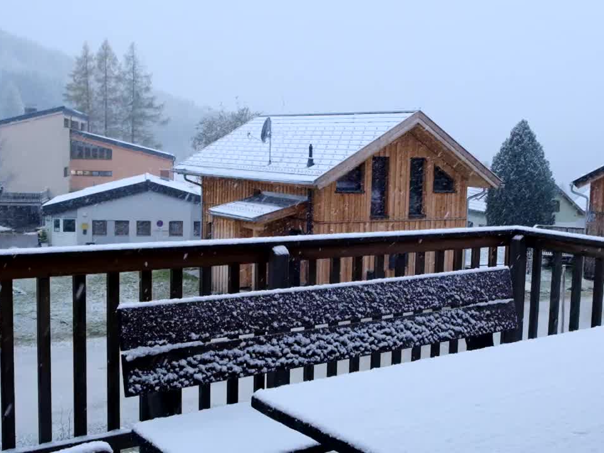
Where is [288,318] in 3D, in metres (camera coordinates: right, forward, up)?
(-0.04, 2.47, -0.30)

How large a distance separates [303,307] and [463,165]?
1540 centimetres

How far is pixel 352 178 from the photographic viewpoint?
16.7 metres

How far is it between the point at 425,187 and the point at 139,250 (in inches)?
601

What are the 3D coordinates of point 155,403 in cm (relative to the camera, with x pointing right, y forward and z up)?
(-45, 235, -55)

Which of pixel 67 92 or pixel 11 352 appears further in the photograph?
pixel 67 92

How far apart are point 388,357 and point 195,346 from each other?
1108 centimetres

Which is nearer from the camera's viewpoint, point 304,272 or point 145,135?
point 304,272

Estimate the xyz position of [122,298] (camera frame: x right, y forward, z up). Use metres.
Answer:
(-4.45, 18.79, -1.79)

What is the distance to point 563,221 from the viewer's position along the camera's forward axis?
3022 centimetres

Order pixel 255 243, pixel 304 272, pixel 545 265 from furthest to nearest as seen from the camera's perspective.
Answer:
pixel 545 265 → pixel 304 272 → pixel 255 243

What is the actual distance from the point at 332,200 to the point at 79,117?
26.8 m

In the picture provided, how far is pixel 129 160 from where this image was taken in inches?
1567

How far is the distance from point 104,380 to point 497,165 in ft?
66.6

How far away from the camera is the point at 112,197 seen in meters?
27.1

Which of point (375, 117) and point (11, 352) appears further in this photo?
point (375, 117)

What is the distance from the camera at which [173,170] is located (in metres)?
20.4

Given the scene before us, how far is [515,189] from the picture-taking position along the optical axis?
89.9 ft

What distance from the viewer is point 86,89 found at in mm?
54845

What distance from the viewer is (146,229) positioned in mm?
27929

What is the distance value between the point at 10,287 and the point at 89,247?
10.8 inches

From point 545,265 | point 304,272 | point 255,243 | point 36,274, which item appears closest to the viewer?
point 36,274

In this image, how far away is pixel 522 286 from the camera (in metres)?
3.93
